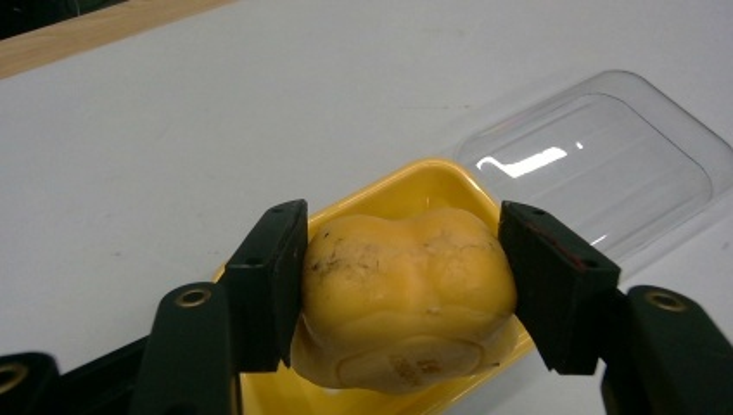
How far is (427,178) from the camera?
17.8cm

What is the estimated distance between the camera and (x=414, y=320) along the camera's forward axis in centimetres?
7.8

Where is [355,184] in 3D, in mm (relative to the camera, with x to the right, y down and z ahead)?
(-7, -15, 215)

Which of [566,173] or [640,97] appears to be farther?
[640,97]

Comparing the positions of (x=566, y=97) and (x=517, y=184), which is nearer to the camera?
(x=517, y=184)

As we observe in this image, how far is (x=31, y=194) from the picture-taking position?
0.218 metres

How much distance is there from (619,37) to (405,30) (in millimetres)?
152

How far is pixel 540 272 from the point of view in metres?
0.078

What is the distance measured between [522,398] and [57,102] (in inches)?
13.04

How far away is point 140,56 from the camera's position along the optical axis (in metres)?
0.270

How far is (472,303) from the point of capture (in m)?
0.079

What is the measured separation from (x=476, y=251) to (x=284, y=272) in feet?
0.140

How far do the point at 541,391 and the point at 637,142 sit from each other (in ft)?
0.519

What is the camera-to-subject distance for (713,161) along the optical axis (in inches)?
8.40

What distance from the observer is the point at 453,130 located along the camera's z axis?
229mm

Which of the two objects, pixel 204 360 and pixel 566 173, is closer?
pixel 204 360

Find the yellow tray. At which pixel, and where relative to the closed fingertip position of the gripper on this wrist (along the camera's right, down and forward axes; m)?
[415,184], offset (0.013, -0.018, 0.066)

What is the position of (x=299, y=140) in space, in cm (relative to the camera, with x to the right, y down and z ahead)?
(-4.2, -4.2, 23.0)
